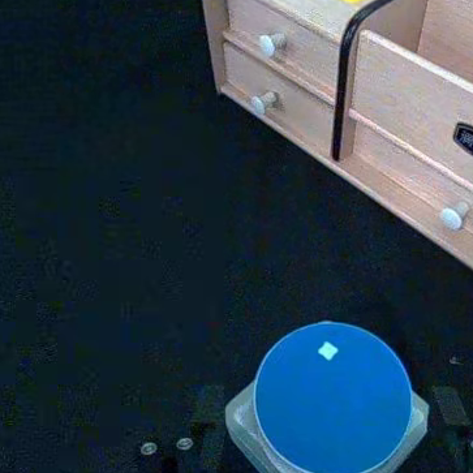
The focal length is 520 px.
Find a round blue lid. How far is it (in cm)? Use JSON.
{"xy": [331, 385], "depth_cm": 17.3}
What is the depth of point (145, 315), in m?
0.25
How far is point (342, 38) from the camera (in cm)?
24.9
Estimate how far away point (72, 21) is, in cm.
41.4
